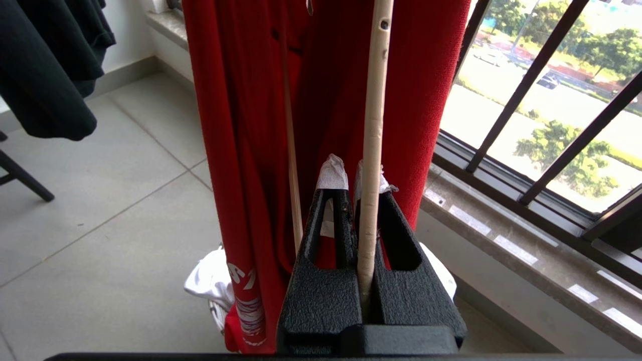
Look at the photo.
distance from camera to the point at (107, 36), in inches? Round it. 23
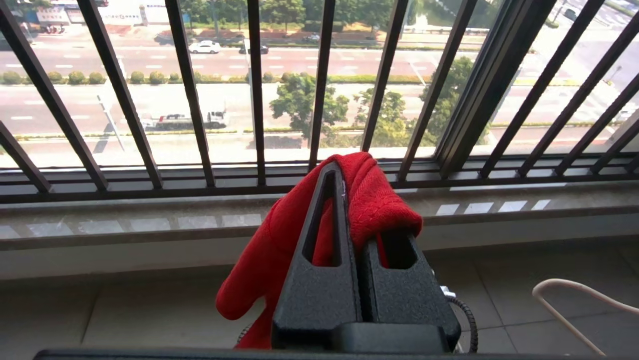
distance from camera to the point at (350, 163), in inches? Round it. 5
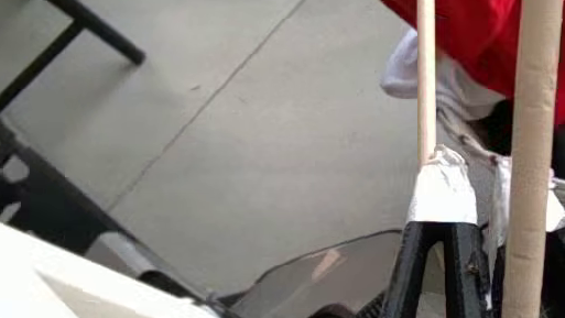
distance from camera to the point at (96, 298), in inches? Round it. 14
